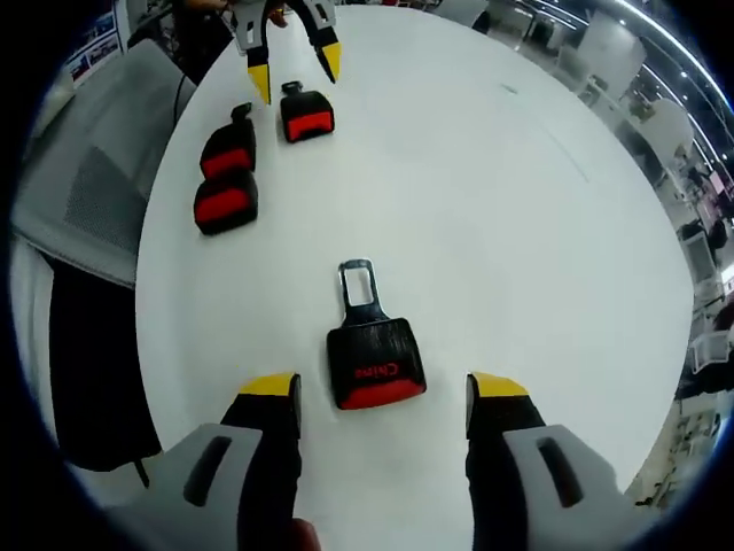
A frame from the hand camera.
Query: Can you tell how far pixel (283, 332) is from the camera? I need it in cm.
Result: That's 14.8 cm.
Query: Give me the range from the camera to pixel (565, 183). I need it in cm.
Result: Pixel (565, 183) sits about 26.4 cm away.
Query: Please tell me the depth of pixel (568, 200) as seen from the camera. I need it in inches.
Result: About 9.7 in from the camera.
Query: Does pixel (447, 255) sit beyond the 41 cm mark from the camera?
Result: nope
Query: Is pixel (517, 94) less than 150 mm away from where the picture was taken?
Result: nope
